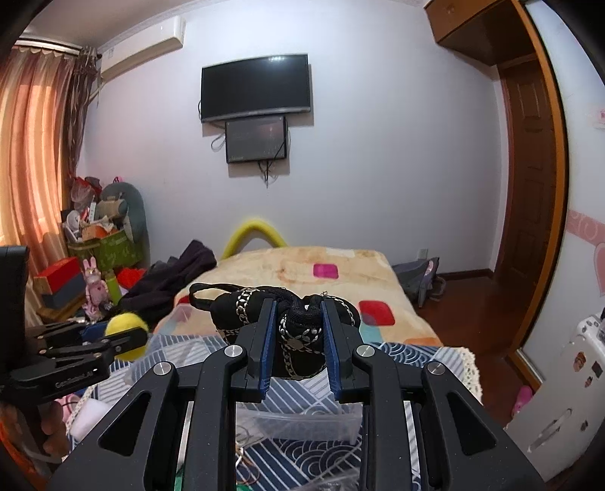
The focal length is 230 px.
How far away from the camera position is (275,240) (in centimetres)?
160.6

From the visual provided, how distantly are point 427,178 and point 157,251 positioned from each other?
2156mm

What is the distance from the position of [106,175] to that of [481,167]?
3.145 meters

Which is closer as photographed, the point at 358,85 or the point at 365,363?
the point at 365,363

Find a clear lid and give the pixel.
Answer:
(303,423)

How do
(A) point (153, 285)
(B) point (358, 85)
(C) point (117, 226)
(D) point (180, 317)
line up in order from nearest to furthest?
(D) point (180, 317)
(A) point (153, 285)
(B) point (358, 85)
(C) point (117, 226)

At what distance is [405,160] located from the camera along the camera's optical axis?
4.631 feet

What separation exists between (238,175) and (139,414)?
5.152 ft

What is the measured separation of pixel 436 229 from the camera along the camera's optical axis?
1578 millimetres

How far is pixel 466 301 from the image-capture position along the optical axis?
1416 mm

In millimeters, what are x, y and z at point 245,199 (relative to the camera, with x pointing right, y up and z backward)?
(-343, 352, -1532)

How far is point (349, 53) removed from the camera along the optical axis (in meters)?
1.149

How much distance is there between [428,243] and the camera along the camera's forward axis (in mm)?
1621

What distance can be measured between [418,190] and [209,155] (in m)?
1.490

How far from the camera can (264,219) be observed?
157.9cm

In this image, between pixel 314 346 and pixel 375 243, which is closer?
pixel 314 346

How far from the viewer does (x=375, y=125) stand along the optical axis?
1336 mm

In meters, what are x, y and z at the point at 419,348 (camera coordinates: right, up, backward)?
(0.171, -0.134, -0.273)
